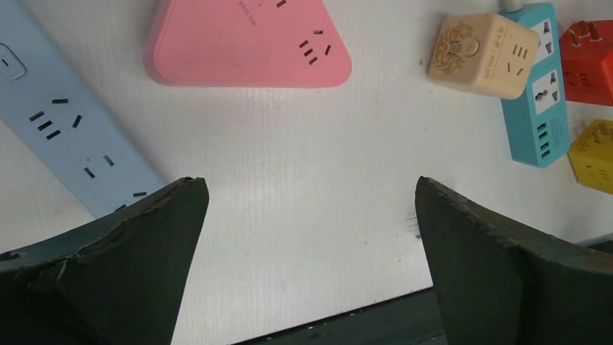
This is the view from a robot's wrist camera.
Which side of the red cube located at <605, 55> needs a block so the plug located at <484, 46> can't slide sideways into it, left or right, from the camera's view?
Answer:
left
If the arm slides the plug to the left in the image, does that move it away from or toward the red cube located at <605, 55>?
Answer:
away from
